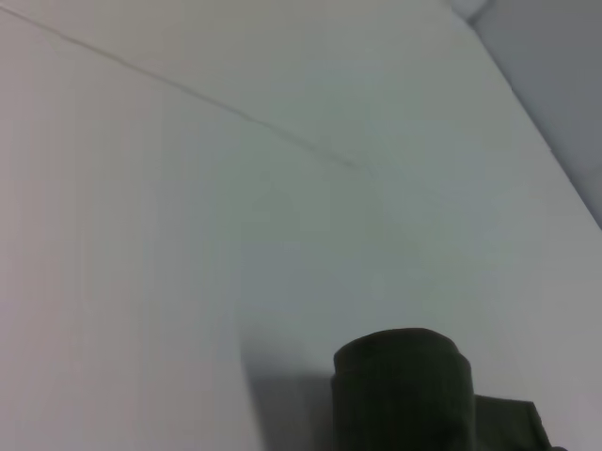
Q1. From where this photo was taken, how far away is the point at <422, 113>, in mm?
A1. 581 mm.

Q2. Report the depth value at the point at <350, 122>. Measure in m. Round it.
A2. 0.45 m.

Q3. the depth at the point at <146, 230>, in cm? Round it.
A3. 24 cm.

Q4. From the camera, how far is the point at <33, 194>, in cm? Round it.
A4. 21 cm.

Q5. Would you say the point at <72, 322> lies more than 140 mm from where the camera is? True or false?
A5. True.

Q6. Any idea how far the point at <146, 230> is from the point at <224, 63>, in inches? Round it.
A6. 7 in.

